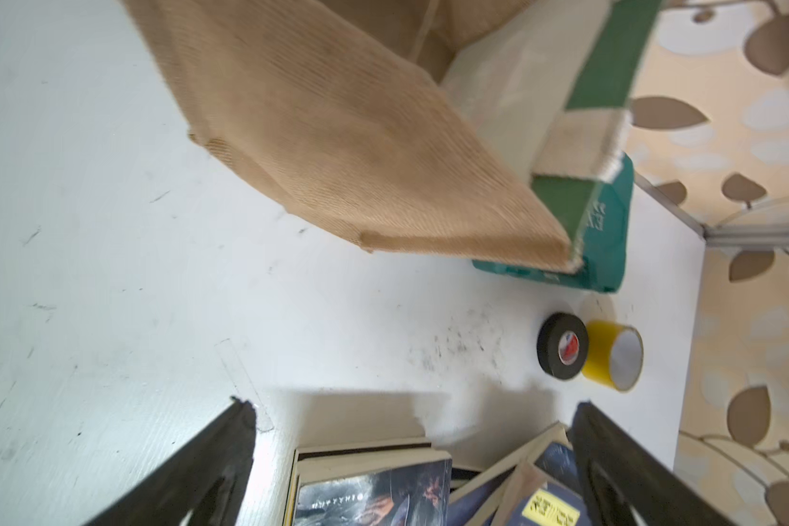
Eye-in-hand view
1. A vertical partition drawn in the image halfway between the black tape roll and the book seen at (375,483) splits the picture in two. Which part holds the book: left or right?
left
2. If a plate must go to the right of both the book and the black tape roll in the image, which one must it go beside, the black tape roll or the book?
the black tape roll
